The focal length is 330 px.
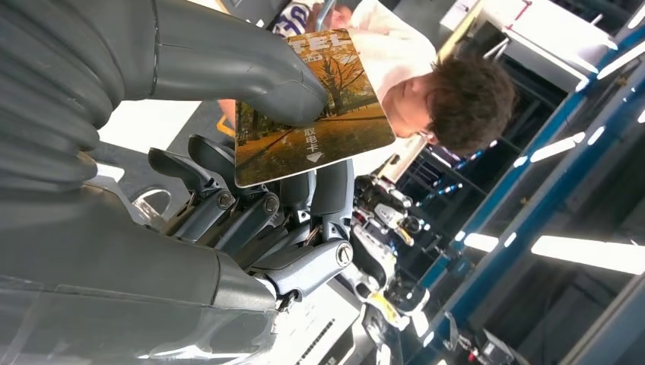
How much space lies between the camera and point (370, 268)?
204.3cm

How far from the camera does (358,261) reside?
2.086 meters

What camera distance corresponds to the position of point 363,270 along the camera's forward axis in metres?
2.044
